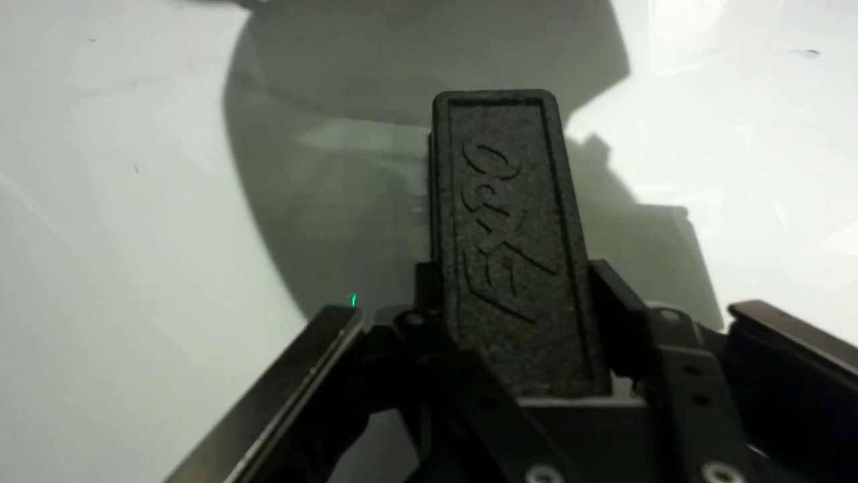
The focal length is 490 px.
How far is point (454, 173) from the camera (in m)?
0.170
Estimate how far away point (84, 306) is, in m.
0.201
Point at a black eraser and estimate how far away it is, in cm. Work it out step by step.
Pixel: (509, 229)
Opposite edges: (432, 260), (582, 232)
Apparent size = sqrt((582 - 432)^2 + (260 - 232)^2) = 153 px
Actual size: about 4.9 cm
Distance from the camera = focal length * actual size / apparent size = 490 * 4.9 / 153 = 15.7 cm
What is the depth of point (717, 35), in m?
0.268
